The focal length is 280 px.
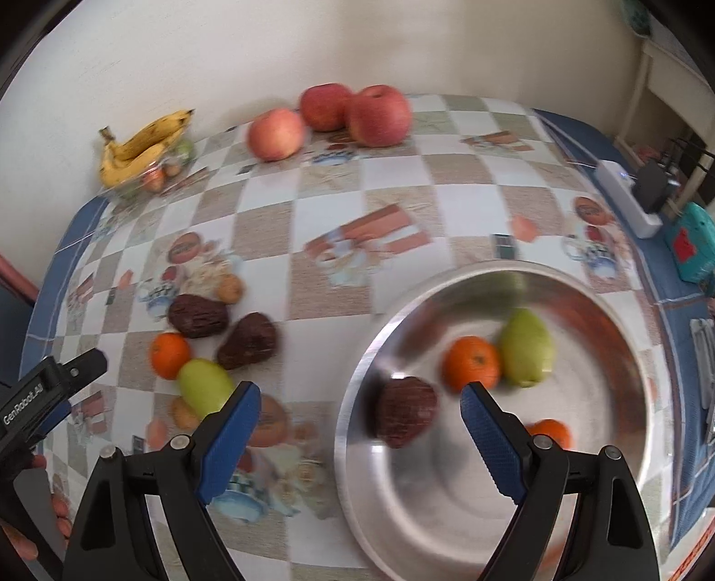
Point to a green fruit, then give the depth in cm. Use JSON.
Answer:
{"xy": [526, 347], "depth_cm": 14.3}

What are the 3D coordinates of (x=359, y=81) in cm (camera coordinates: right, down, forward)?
(0.3, -33.3, 35.1)

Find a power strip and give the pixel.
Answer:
(625,197)

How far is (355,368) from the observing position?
5.98 inches

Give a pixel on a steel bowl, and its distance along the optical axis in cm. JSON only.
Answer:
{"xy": [451, 519], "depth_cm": 12.4}

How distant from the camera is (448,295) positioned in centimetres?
17.3

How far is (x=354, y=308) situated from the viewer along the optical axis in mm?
204

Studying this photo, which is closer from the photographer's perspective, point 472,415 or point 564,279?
point 472,415

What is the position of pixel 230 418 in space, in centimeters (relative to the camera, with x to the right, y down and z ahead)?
(-4.3, 4.2, 8.0)

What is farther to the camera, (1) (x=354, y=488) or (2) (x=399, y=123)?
(2) (x=399, y=123)

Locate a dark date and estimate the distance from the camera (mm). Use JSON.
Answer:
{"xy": [405, 411], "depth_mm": 141}

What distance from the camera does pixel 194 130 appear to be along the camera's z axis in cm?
38.8

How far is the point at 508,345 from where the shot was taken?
15.1 cm

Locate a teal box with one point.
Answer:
[697,247]

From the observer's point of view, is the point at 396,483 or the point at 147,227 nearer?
the point at 396,483

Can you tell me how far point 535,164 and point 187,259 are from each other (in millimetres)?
403

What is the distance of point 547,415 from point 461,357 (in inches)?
3.39

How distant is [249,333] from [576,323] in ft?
0.774

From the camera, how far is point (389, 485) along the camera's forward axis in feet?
0.464

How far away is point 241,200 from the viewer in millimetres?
277

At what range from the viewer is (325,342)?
195mm

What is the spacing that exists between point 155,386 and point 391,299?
221 millimetres
